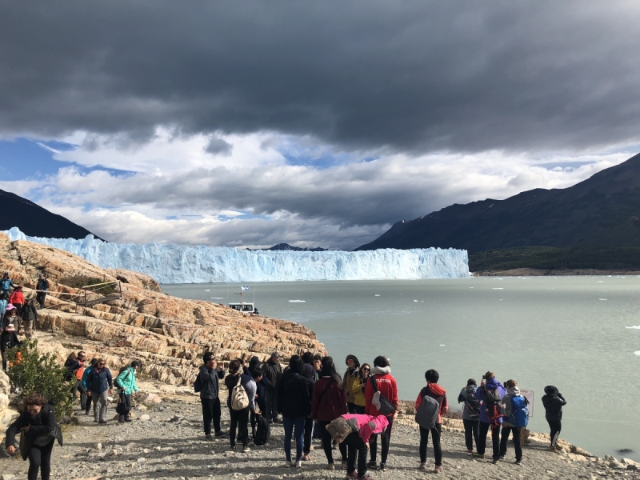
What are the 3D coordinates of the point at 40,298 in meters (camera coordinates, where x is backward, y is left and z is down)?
(-15.84, 10.02, 2.11)

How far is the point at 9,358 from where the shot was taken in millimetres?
8648

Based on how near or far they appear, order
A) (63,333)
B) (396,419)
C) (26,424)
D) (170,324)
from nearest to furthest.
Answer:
(26,424), (396,419), (63,333), (170,324)

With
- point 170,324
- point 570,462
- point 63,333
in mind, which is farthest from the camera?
point 170,324

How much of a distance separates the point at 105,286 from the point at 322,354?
36.9ft

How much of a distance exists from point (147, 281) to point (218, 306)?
14.4m

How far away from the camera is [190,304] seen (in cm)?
2158

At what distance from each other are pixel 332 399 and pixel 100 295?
17.2 m

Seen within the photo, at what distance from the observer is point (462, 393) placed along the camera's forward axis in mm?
8078

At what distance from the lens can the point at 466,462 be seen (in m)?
7.54

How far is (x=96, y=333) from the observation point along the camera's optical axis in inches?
586

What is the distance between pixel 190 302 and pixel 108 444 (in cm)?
1549

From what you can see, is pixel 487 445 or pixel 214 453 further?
pixel 487 445

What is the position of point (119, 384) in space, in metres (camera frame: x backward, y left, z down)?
(-8.41, 3.81, 2.75)

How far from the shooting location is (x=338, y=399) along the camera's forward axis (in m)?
5.97

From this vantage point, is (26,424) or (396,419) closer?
(26,424)

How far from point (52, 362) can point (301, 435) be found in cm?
485

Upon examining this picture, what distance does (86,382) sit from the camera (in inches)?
331

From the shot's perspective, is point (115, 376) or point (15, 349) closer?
point (15, 349)

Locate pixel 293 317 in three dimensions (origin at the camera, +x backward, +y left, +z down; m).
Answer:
(-43.53, 2.64, 7.61)

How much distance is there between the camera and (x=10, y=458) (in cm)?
614

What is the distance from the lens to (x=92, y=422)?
8.41 meters

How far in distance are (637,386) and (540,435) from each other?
339 inches
